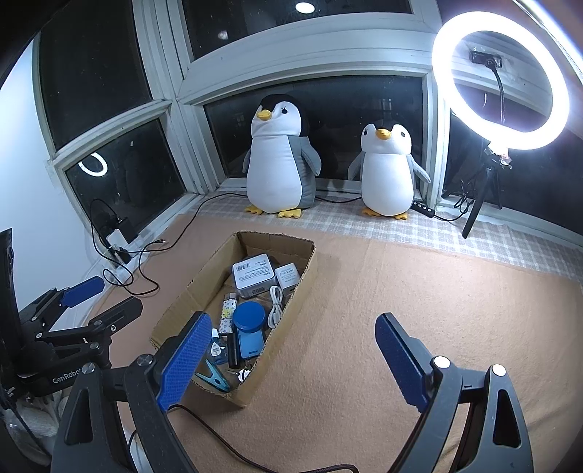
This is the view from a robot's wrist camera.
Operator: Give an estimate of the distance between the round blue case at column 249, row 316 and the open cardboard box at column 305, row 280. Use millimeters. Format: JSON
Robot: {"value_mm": 99}
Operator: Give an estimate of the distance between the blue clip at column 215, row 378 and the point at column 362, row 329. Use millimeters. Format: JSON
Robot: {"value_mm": 216}
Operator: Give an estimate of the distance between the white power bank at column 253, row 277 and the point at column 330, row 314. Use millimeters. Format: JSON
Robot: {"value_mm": 137}
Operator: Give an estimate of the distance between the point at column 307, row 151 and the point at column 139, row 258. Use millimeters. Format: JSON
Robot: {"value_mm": 511}
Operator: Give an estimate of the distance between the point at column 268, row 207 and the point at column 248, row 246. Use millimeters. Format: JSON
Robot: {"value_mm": 149}
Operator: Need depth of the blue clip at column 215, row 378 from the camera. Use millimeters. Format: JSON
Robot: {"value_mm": 258}
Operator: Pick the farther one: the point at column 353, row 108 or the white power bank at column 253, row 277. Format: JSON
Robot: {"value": "point at column 353, row 108"}
